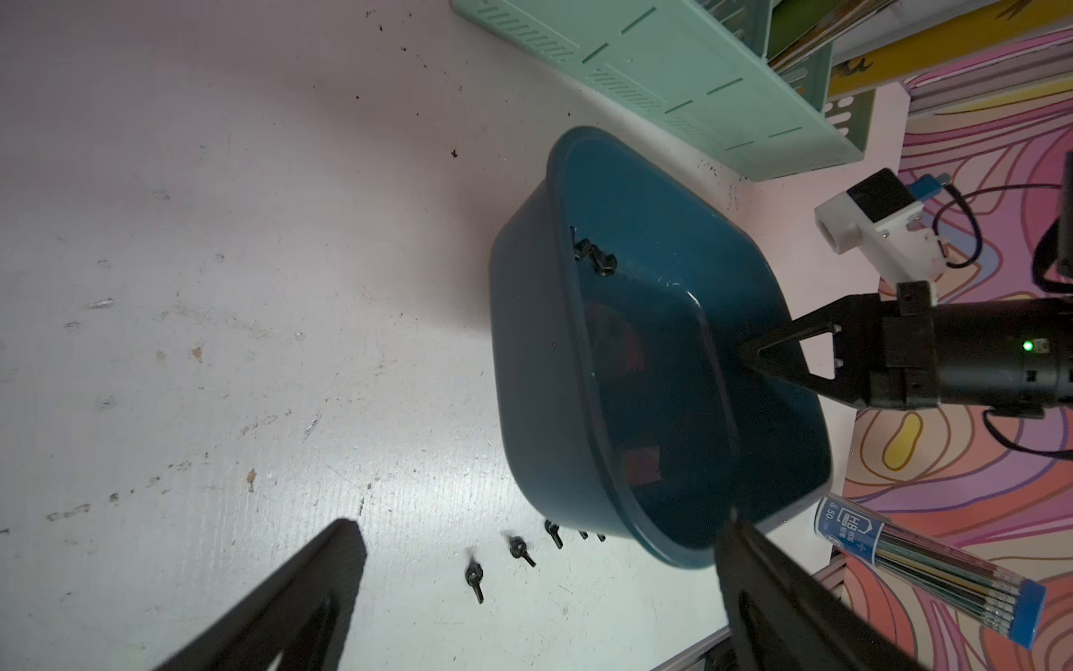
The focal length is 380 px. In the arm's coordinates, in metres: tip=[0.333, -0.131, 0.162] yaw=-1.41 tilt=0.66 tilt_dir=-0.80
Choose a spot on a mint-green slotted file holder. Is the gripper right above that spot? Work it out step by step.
Mint-green slotted file holder: at (672, 57)
Where the gripper would land: (402, 398)
Offset right in the picture ≈ 0.146 m
Offset up in the picture ≈ 0.184 m
Picture right, in the arm's axes = (cos(yaw), sin(yaw)) = (cos(-1.41), sin(-1.41)) = (0.160, -0.987)
Picture up, in the arm's axes = (-sin(yaw), cos(yaw)) = (0.987, 0.160)
Move = offset right · picture right + offset up · picture up = 0.146 · (0.160, -0.987) + 0.184 · (0.987, 0.160) = (0.205, -0.115) m
New position = tip + move = (0.333, -0.131) + (0.205, -0.115) = (0.538, -0.246) m
Distance to move = √(0.205² + (-0.115)²) = 0.235 m
Lined up (within 0.02 m)? 0.235 ≥ 0.02, so no
